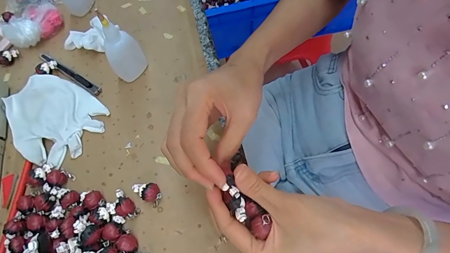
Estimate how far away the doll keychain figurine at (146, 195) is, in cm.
29.2
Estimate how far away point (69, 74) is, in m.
0.36
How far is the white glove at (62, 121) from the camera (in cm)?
34.4
